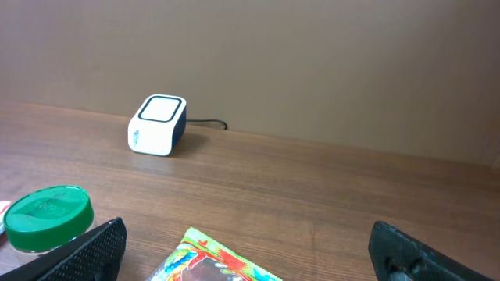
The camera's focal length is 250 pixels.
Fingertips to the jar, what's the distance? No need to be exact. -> The jar is 9 inches away.
